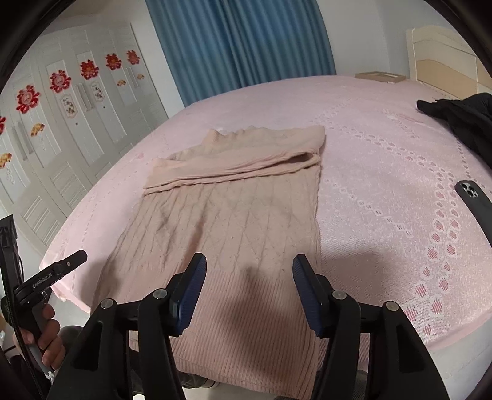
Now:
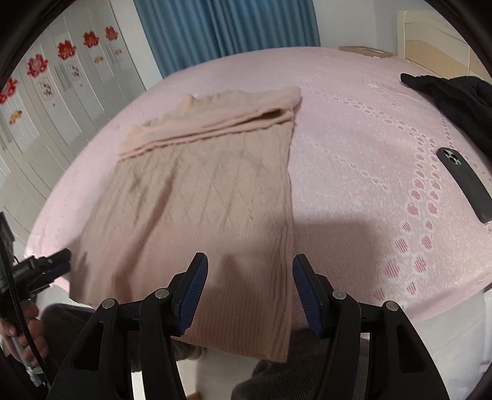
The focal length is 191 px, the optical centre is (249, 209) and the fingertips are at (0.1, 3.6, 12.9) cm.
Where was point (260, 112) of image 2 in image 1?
[287, 156]
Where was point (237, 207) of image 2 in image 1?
[269, 258]
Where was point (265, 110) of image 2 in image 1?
[292, 154]
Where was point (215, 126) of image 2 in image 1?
[243, 168]
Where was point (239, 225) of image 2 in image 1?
[272, 276]
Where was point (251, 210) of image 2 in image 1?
[283, 262]
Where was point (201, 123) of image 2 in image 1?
[228, 164]
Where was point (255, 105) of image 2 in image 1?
[281, 146]
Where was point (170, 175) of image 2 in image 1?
[200, 219]
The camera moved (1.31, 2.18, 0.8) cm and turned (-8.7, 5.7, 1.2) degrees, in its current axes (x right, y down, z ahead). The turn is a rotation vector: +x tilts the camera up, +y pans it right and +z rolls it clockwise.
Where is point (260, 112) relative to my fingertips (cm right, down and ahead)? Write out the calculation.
In image 1: (287, 156)
Lens distortion: too large to triangulate
Depth by eye ≈ 26.5 cm
Right of the camera ≈ 1.7 cm
Down from the camera ≈ -14.9 cm
Offset = (right, down, depth) - fingertips = (1.7, -14.9, 26.5) - (0.1, 3.6, 12.9) = (1.6, -18.5, 13.6) cm
Between the fingers? no
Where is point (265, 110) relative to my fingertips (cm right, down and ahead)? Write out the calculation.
In image 1: (292, 154)
Lens distortion: too large to triangulate
Depth by eye ≈ 26.2 cm
Right of the camera ≈ 2.4 cm
Down from the camera ≈ -15.0 cm
Offset = (right, down, depth) - fingertips = (2.4, -15.0, 26.2) - (0.1, 3.6, 12.9) = (2.3, -18.6, 13.3) cm
Between the fingers? no
